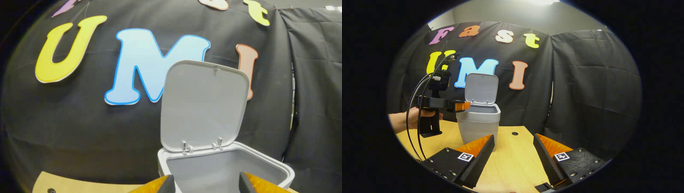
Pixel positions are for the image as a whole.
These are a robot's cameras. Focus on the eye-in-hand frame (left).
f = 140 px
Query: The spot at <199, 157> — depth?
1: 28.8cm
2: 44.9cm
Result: 1
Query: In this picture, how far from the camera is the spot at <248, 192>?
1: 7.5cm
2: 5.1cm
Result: 1
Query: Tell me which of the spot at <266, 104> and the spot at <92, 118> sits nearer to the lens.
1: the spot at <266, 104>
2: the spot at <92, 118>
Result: 2
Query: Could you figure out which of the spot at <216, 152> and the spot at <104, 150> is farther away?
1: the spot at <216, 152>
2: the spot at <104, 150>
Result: 2
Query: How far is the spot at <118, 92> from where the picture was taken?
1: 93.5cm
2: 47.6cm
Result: 2
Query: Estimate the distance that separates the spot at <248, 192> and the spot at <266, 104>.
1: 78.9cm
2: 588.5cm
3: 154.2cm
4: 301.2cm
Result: 1
